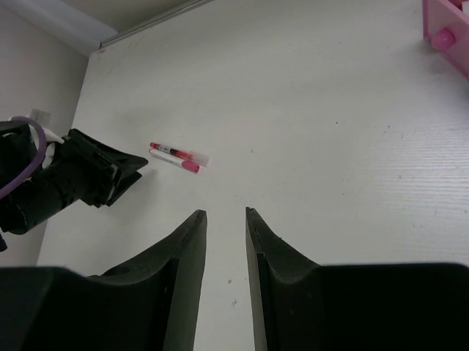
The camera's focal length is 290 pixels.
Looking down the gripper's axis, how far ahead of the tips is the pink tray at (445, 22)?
19.9 centimeters or so.
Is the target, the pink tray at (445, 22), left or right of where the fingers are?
The answer is right.
